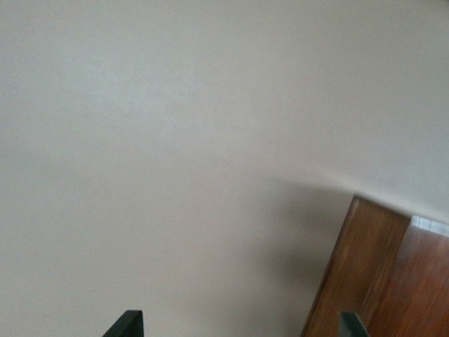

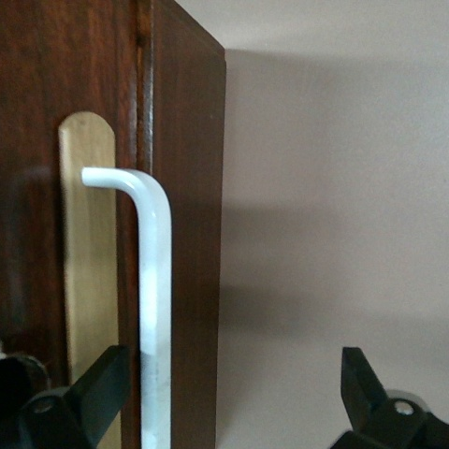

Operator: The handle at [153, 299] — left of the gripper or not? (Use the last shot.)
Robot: Yes
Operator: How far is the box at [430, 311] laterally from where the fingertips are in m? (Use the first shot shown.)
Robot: Right by 0.215m
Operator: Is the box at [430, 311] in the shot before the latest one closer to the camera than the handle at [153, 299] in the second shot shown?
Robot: No
